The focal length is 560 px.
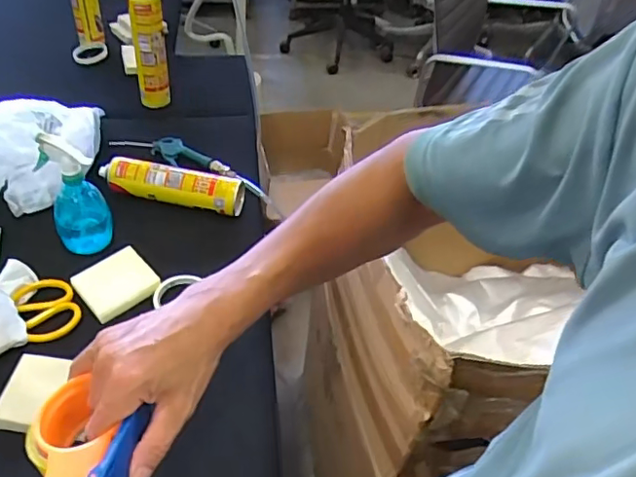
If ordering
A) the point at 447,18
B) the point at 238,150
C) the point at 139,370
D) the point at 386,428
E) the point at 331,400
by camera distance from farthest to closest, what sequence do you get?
the point at 447,18, the point at 238,150, the point at 331,400, the point at 386,428, the point at 139,370

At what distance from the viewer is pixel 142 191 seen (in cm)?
95.9

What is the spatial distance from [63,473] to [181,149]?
790 millimetres

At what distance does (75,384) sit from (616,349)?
0.375 meters

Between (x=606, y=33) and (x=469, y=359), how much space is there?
2333 millimetres

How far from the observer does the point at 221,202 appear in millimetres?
949

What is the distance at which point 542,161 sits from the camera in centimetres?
34.9

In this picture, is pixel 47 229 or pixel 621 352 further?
pixel 47 229

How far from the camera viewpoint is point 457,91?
1.954 metres

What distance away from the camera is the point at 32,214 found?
3.034ft

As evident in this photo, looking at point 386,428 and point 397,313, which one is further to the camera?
point 386,428

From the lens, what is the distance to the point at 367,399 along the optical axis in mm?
898

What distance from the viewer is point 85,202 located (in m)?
0.844

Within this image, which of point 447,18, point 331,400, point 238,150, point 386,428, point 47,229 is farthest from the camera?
point 447,18

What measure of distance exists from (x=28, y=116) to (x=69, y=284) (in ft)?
1.165

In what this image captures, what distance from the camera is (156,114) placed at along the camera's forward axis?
48.49 inches

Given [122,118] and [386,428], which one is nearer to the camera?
[386,428]

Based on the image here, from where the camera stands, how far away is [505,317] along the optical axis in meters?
1.189

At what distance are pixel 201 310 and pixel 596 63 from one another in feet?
0.972

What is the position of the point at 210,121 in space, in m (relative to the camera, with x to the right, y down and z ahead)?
(-0.237, -0.255, 1.212)

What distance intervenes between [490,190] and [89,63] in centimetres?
125.1

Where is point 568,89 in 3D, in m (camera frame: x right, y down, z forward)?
(0.136, -0.082, 0.335)

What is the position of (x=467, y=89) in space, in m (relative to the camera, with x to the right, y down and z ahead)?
(0.482, -0.492, 1.968)
